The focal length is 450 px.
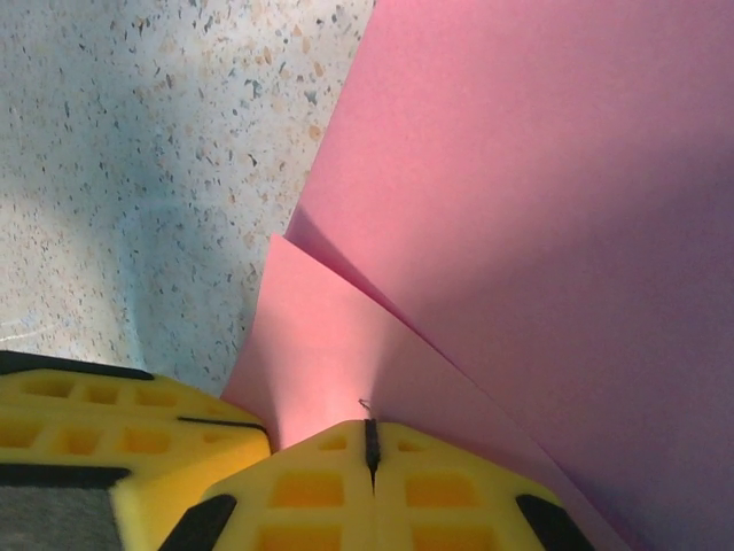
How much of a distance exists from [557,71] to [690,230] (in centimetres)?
2.7

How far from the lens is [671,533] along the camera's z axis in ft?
0.206

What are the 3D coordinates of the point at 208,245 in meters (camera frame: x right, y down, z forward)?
(-0.043, -0.009, 0.121)

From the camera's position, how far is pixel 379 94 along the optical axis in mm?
79

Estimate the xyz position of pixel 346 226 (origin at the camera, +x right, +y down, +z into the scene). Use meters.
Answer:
(-0.004, -0.011, 0.089)

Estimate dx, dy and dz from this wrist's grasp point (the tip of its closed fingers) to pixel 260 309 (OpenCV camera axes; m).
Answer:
(-0.028, -0.027, 0.017)

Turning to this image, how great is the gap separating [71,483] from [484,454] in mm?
71

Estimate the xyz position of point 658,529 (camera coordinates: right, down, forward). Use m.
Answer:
(0.042, 0.036, 0.064)

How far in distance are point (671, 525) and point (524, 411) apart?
24mm

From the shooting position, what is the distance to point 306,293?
0.099m

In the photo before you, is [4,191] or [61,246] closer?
[61,246]

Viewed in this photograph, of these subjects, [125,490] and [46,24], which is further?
[46,24]

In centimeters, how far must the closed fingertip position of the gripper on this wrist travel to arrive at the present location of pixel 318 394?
1.8

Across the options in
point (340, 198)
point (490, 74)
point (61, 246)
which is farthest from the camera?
point (61, 246)

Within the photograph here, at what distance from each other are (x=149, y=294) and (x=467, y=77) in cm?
12.4

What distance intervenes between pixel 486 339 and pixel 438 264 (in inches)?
0.59

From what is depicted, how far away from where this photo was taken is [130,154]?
0.455 feet

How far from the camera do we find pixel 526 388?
0.072 meters

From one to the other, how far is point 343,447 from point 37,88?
0.190 meters

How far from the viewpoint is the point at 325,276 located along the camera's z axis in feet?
0.310

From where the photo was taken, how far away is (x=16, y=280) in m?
0.247

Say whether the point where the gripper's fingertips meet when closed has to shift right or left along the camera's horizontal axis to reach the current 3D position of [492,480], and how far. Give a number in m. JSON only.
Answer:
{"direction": "right", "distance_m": 0.017}

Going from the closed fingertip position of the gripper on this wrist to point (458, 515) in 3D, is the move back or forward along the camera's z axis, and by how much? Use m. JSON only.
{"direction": "back", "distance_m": 0.035}

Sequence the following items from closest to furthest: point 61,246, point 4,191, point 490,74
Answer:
point 490,74
point 61,246
point 4,191

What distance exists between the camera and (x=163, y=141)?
0.412ft

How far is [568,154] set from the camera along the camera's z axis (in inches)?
2.43

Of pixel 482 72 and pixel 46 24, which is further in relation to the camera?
pixel 46 24
